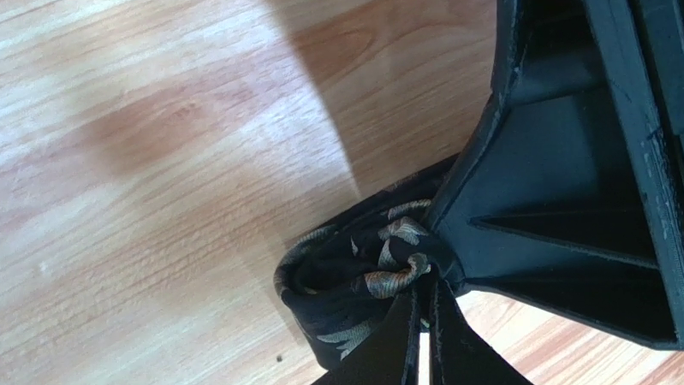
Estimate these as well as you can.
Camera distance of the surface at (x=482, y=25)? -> 16.1 cm
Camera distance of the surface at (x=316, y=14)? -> 14.4 cm
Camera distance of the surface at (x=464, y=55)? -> 16.2 cm
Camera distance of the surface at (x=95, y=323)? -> 14.7 cm
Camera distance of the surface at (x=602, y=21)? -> 7.1 cm
